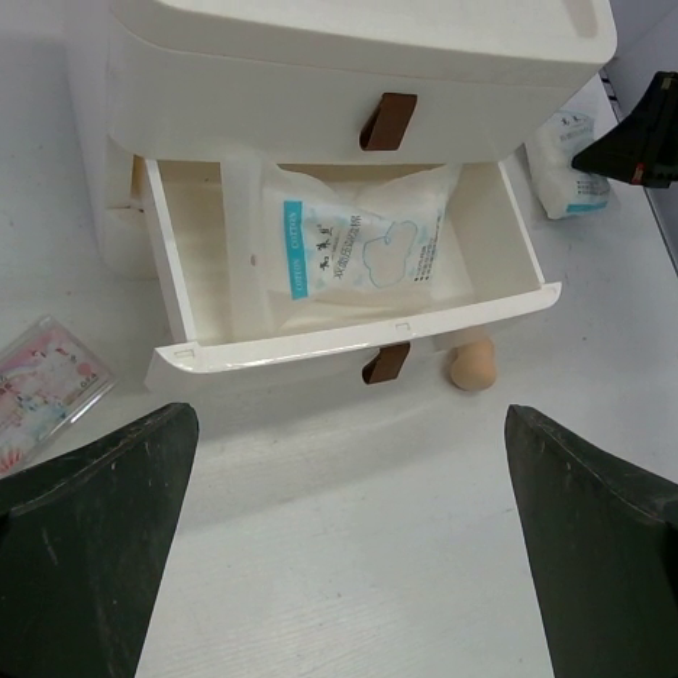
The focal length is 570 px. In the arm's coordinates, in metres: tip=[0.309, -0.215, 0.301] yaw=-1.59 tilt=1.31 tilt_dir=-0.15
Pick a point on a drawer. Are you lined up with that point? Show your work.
Drawer: pixel (497, 286)
Going straight down, the gripper lands at: (180, 519)
Error right in the image: about 0.186 m
Error up in the image: about 0.165 m
Image right, in the arm's axes = (cos(yaw), sin(yaw)) = (cos(-1.59), sin(-1.59)) = (-0.019, -1.000)
Image up, in the arm's axes = (-sin(yaw), cos(yaw)) = (1.000, -0.019)
Move = error right * image right + error up * image up = 0.186 * (-0.019, -1.000) + 0.165 * (1.000, -0.019) = (0.161, -0.189) m
New position = tip + move = (0.309, -0.215) + (0.161, -0.189) = (0.470, -0.404) m
Length of the move = sqrt(0.161^2 + (-0.189)^2) = 0.248 m
Lined up (within 0.02 m)? 0.248 >= 0.02, so no
